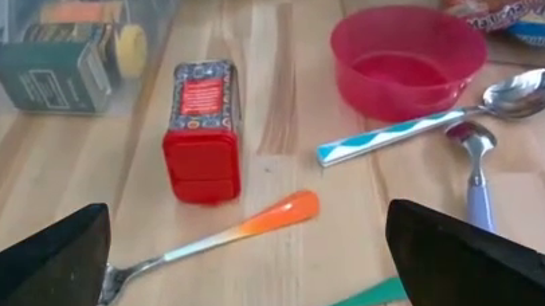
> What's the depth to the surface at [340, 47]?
Estimated at 39.0 centimeters.
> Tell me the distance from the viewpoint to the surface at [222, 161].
Roughly 27.8 centimeters.
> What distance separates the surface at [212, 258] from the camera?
Roughly 28.1 centimeters from the viewpoint.
